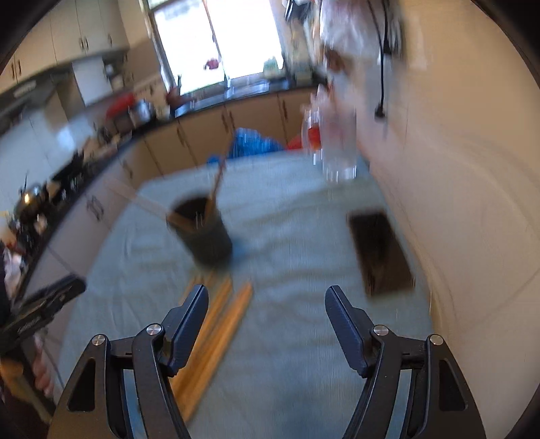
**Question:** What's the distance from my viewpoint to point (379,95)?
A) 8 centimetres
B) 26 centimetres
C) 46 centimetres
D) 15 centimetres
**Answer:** C

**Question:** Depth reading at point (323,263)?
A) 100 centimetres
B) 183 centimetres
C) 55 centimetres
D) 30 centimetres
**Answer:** D

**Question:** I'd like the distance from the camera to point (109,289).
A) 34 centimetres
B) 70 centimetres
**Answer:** A

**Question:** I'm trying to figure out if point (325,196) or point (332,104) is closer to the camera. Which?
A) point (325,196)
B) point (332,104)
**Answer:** A

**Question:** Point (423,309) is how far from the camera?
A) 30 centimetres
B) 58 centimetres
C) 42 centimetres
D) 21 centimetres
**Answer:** D

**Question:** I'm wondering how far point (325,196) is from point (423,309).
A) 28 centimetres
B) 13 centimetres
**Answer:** A

